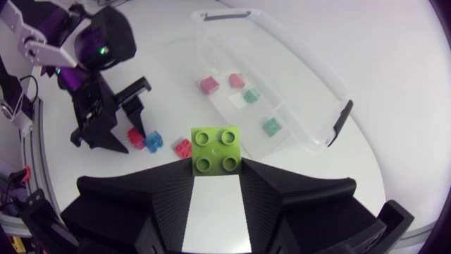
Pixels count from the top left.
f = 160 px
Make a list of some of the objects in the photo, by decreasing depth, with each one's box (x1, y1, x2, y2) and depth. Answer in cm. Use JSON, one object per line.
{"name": "pink toy brick", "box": [200, 76, 219, 95], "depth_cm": 32.3}
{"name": "red toy brick", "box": [174, 139, 192, 159], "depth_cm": 27.3}
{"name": "blue toy brick", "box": [145, 131, 163, 153], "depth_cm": 25.8}
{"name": "red toy brick", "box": [128, 128, 146, 150], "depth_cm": 25.3}
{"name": "pink toy brick", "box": [229, 73, 245, 88], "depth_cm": 23.7}
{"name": "teal toy brick", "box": [263, 118, 282, 137], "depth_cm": 21.2}
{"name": "clear plastic container", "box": [190, 8, 352, 159], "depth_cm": 16.3}
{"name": "teal toy brick", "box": [191, 126, 242, 176], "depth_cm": 9.7}

